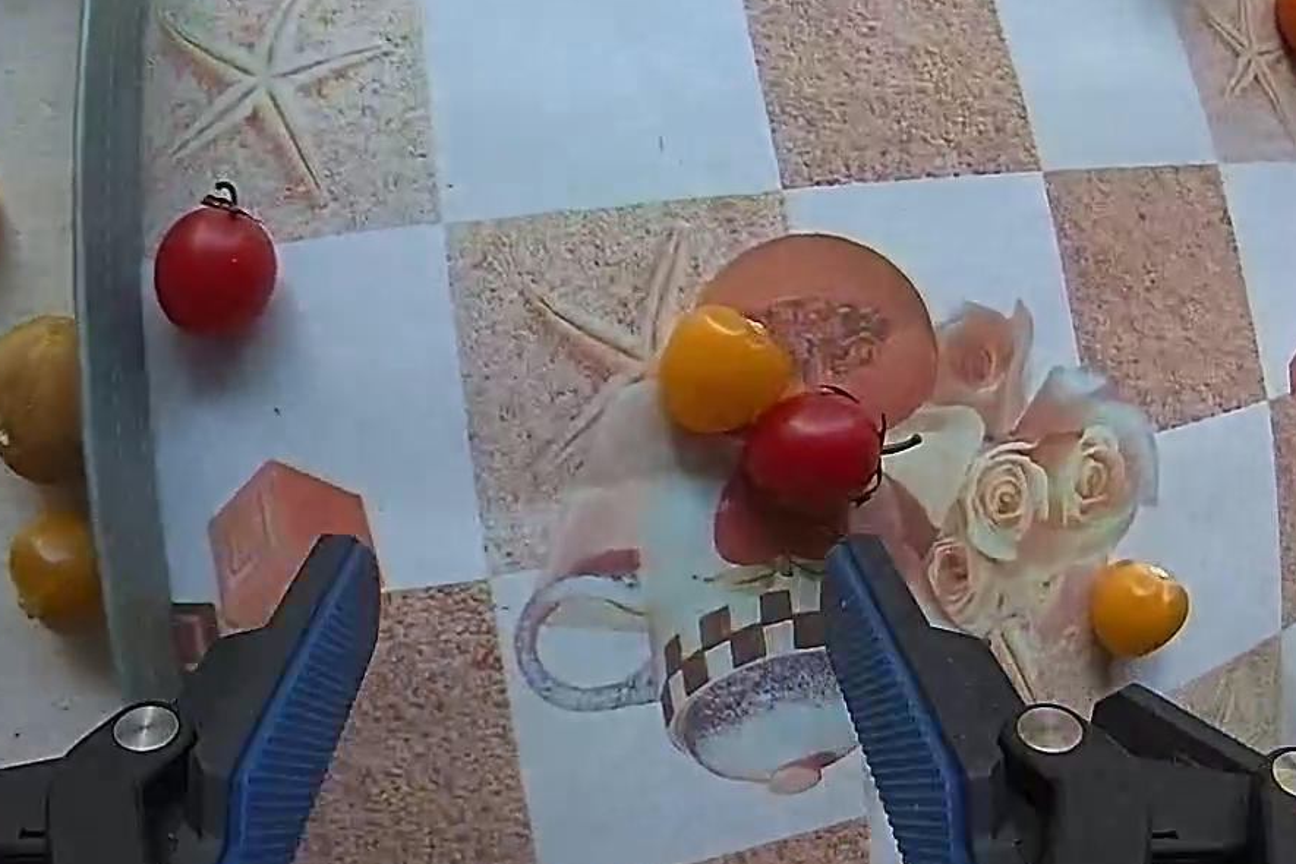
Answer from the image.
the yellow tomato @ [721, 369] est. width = 0.9in
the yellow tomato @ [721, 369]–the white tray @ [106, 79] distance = 4.5in
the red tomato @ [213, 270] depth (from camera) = 5.4in
